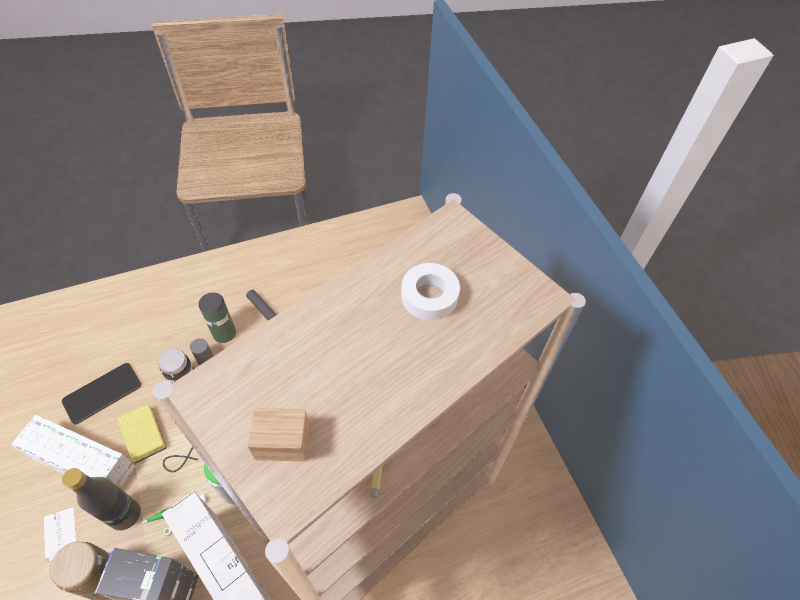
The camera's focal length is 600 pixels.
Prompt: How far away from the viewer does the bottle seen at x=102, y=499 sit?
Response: Approximately 101.0 centimeters.

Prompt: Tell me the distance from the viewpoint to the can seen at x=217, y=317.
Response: Approximately 126.5 centimeters.

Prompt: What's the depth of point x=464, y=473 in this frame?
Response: Approximately 103.1 centimeters.

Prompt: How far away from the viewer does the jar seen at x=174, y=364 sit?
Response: Approximately 121.1 centimeters.

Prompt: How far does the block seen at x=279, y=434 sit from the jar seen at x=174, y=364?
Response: Approximately 76.9 centimeters.

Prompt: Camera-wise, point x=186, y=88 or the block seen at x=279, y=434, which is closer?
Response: The block seen at x=279, y=434.

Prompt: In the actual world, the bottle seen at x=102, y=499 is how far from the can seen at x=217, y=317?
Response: Approximately 41.1 centimeters.

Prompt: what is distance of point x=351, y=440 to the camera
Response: Approximately 56.1 centimeters.

